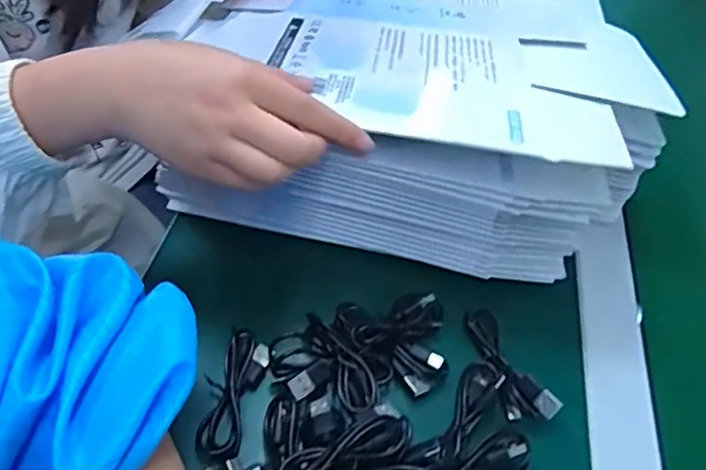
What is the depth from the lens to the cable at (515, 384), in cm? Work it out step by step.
Opposite edges: (464, 314), (548, 420)
Physical span across the line of sight ≈ 8.5 cm
Apparent span = √((548 - 464)² + (420 - 314)²) = 135 px
Focal length ≈ 600 px
Depth = focal length × physical span / apparent span = 600 × 8.5 / 135 = 37.8 cm
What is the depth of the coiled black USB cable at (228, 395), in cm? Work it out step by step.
Opposite edges: (249, 331), (203, 463)
Physical span across the line of sight ≈ 8.2 cm
Apparent span = √((249 - 203)² + (463 - 331)²) = 140 px
Depth = focal length × physical span / apparent span = 600 × 8.2 / 140 = 35.1 cm
